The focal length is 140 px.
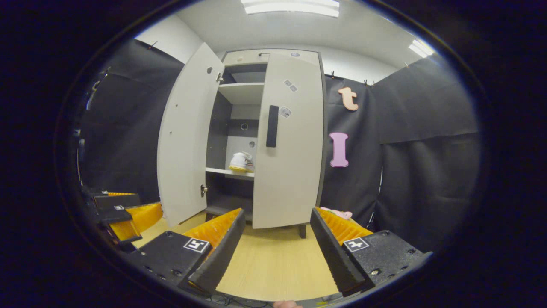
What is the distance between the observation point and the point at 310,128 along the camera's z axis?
0.50 metres

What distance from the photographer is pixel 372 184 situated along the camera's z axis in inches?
38.75

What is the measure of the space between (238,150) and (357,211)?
3.851 ft

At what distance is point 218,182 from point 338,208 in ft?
3.25

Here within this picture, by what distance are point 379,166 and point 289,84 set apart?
1108 mm

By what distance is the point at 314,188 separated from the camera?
1.689ft

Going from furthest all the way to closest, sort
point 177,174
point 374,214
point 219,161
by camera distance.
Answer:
1. point 374,214
2. point 219,161
3. point 177,174

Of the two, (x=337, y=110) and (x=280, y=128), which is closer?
(x=280, y=128)

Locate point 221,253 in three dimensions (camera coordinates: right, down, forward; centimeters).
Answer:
(-3.8, 7.6, 6.7)

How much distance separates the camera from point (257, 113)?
2.656 ft

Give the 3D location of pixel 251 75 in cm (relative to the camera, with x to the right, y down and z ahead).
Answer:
(-13.8, -55.4, 67.6)

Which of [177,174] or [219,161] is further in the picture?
[219,161]

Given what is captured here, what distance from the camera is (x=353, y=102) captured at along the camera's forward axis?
1.02 m

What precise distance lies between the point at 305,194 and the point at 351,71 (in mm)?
1525

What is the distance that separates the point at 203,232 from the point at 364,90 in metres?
1.59

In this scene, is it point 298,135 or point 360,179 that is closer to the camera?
point 298,135

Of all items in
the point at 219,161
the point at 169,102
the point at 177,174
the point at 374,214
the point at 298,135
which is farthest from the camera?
the point at 374,214

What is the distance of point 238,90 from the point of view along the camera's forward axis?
612mm

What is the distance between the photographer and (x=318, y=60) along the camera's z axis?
508 millimetres

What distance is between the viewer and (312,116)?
49.7 centimetres

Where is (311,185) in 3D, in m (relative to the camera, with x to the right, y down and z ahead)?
(0.142, 0.125, 0.511)

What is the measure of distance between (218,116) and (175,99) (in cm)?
34.7

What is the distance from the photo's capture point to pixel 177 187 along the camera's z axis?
0.36 metres
